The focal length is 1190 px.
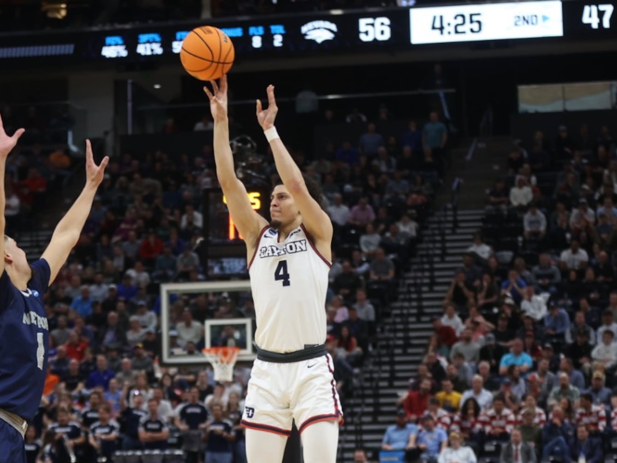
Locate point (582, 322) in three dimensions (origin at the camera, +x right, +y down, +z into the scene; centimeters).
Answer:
(465, 156, 2036)

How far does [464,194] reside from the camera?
27764 mm

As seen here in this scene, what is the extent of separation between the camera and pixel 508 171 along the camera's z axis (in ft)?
88.4

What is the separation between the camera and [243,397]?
65.1ft

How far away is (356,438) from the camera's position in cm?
2013

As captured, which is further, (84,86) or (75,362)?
(84,86)

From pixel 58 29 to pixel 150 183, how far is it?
440 cm

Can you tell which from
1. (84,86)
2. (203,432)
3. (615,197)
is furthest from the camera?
(84,86)

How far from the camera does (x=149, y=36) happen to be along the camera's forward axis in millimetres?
26721

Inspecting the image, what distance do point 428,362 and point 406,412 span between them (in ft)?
3.50

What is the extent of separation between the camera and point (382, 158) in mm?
26414

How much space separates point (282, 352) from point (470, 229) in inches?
734

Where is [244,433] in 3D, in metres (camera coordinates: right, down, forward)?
(-1.01, 3.18, 18.66)

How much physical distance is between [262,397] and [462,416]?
11090 millimetres

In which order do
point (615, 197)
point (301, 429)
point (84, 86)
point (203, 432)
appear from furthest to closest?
point (84, 86) → point (615, 197) → point (203, 432) → point (301, 429)

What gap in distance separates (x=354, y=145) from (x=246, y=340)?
9.91 meters

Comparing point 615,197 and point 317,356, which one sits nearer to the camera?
point 317,356

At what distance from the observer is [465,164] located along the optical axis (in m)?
28.5

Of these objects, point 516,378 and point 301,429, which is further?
point 516,378

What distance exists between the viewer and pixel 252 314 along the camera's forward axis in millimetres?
19995

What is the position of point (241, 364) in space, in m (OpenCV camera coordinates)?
(-1.10, 2.19, 19.54)

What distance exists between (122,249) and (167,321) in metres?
5.99

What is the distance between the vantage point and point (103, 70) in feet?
103
